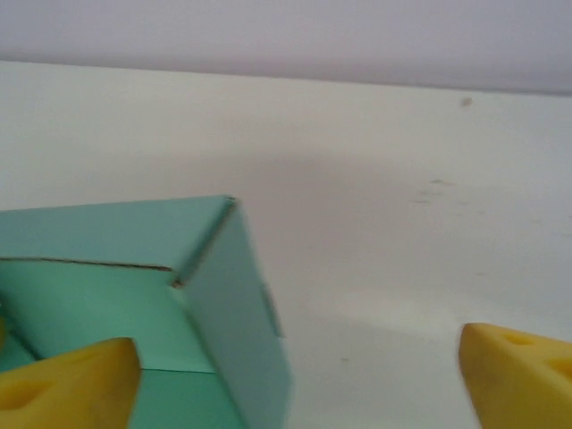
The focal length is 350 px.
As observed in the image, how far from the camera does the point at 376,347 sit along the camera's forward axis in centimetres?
27.4

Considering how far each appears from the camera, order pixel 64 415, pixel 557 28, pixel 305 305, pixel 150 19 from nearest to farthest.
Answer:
pixel 64 415 < pixel 305 305 < pixel 557 28 < pixel 150 19

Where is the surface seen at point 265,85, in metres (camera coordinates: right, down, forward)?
(-0.028, -0.164, 0.444)

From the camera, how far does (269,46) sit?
0.431 m

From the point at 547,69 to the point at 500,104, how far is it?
67mm

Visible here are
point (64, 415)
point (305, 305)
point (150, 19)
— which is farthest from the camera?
point (150, 19)

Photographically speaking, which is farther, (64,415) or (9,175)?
(9,175)

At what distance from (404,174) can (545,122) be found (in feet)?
0.546

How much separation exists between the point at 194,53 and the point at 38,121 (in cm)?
22.0

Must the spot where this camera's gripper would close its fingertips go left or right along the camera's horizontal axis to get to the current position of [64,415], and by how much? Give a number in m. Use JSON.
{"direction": "left", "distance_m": 0.044}

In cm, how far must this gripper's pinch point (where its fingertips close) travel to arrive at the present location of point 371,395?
20.1

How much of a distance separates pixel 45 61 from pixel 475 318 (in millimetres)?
638

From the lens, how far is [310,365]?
272mm

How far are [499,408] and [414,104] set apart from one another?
38.0cm

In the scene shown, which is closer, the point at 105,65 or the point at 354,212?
the point at 354,212

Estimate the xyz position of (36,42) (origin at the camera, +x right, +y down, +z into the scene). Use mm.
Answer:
(-347, -237, 477)

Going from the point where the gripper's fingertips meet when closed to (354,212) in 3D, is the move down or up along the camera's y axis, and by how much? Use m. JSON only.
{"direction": "up", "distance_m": 0.037}

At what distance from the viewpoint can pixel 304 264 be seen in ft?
1.038

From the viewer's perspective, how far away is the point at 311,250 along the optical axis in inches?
12.71

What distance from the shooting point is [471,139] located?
1.205ft

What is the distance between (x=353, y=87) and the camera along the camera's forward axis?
0.428 metres

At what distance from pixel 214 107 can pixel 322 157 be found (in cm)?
15.7

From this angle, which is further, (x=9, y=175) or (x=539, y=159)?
(x=9, y=175)

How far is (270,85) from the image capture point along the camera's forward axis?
44.3 cm

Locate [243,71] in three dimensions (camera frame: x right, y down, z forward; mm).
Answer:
(-59, -191, 465)

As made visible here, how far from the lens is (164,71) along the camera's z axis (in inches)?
18.66

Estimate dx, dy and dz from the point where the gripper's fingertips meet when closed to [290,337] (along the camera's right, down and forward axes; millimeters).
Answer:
(2, 65, 191)
